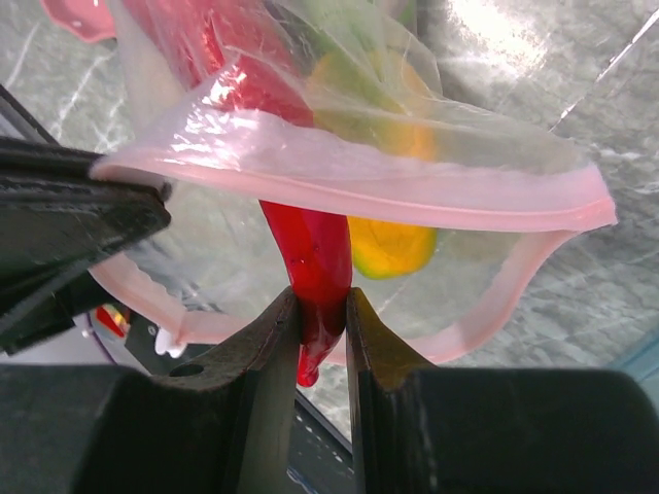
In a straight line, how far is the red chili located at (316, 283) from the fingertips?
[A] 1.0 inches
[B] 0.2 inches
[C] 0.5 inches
[A]
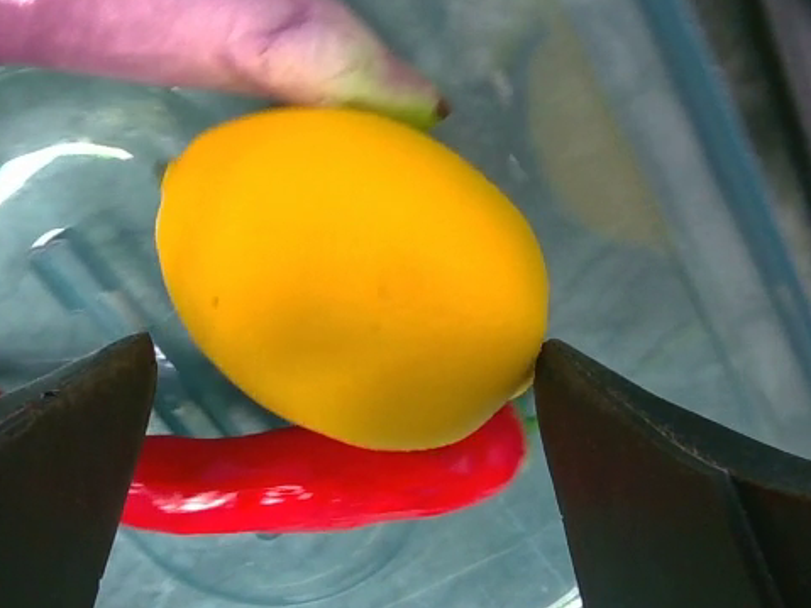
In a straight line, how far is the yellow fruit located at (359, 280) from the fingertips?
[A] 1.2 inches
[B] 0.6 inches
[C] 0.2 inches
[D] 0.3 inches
[A]
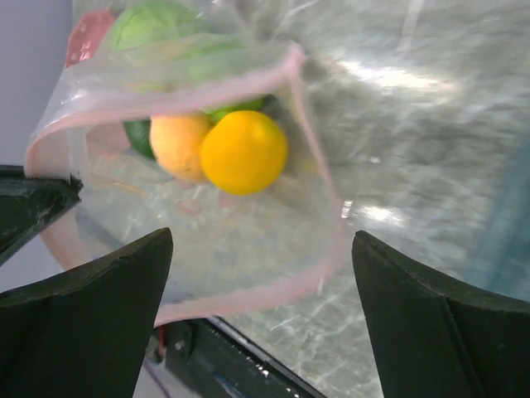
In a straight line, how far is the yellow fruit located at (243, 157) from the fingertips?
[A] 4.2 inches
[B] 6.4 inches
[A]
